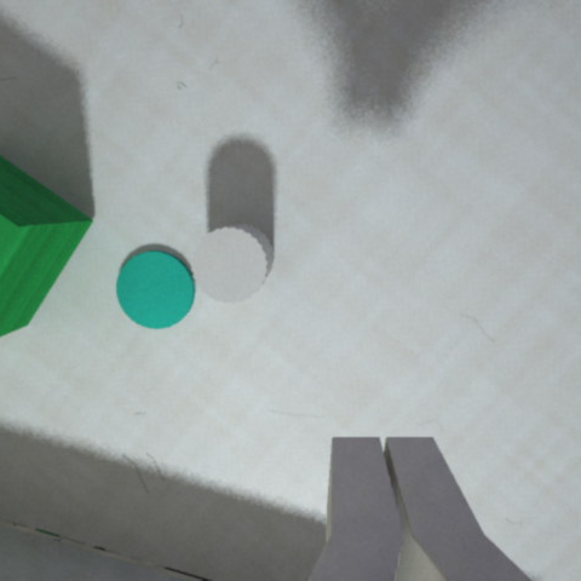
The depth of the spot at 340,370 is 158 millimetres.
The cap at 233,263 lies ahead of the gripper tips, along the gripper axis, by 55 millimetres.
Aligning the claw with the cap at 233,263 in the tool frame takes 27 millimetres to the left and 12 millimetres up.
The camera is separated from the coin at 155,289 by 155 millimetres.
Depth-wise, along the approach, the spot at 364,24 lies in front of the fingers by 93 millimetres.
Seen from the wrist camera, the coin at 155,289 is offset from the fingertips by 51 millimetres to the left.
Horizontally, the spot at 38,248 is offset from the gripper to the left.
